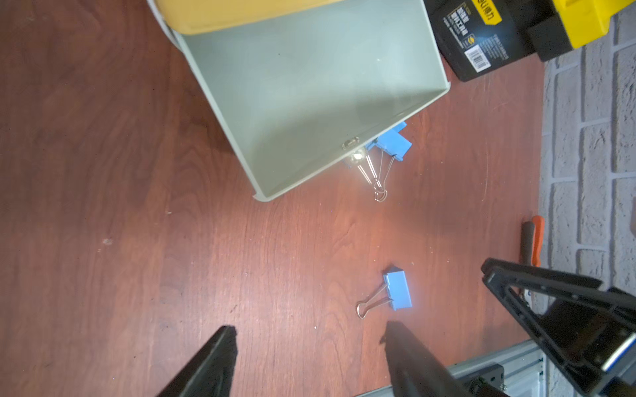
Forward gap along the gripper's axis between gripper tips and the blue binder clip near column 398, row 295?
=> 15.6 centimetres
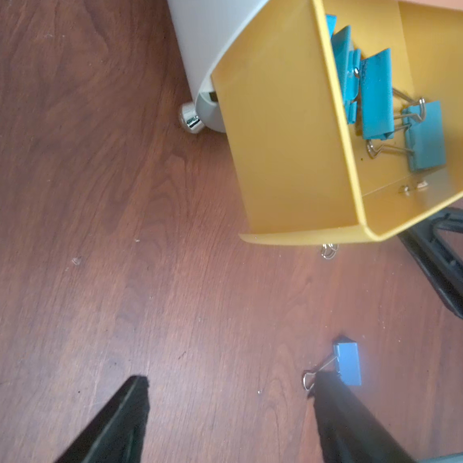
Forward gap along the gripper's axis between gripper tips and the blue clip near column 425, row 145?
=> 16.8 centimetres
